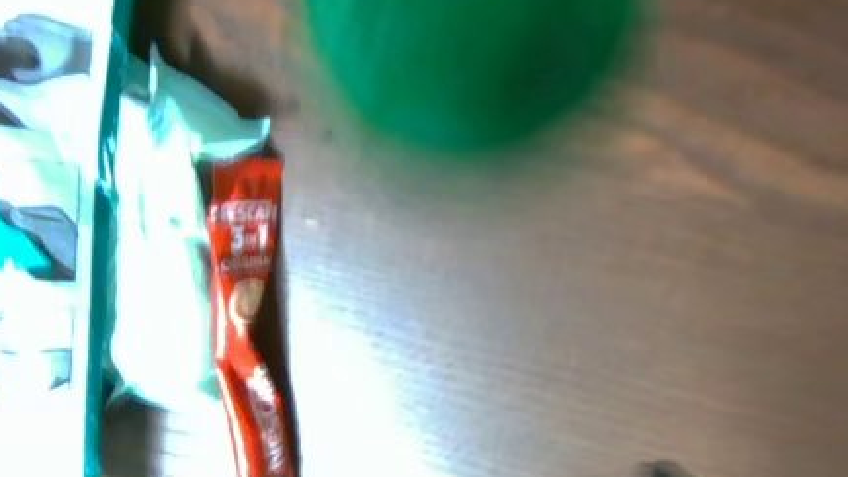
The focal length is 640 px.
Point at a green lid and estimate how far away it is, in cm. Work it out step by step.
Position in the image: (471, 34)
Edge pixels: (315, 47), (626, 47)
Size in the image = 626 − 315 = 311 px
Physical size ≈ 11.2 cm
Distance from the camera = focal length × physical size / size in the image = 640 × 11.2 / 311 = 23.0 cm
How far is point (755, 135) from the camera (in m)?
0.235
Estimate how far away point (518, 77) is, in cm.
23.1
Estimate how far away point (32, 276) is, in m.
0.206
